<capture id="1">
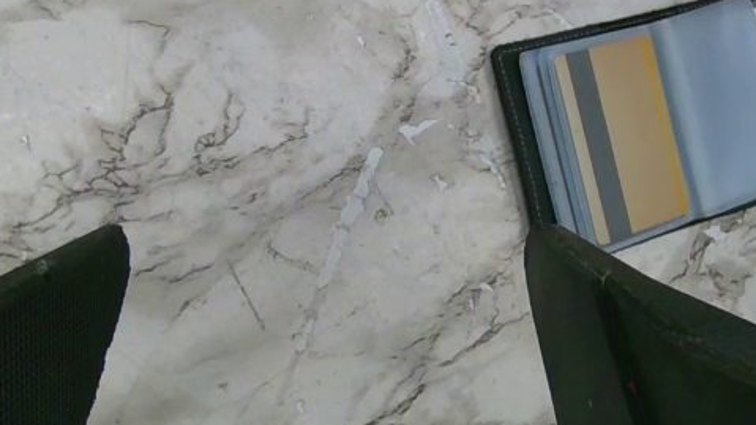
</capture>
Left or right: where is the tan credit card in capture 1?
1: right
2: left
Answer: 1
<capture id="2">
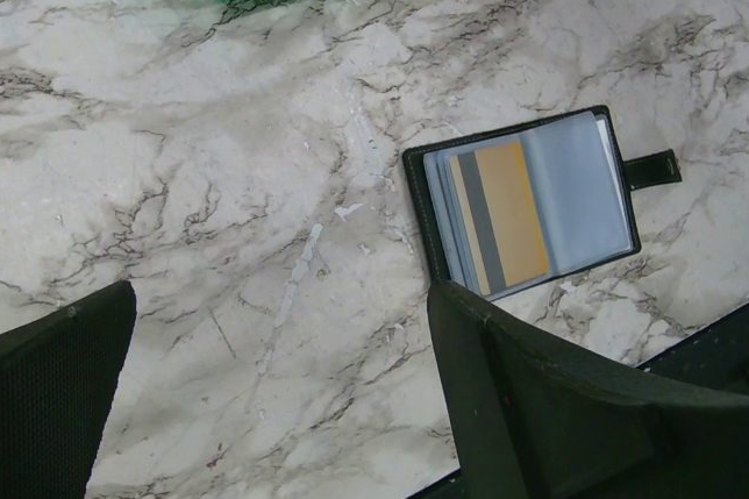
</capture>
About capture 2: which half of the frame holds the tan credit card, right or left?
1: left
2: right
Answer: 2
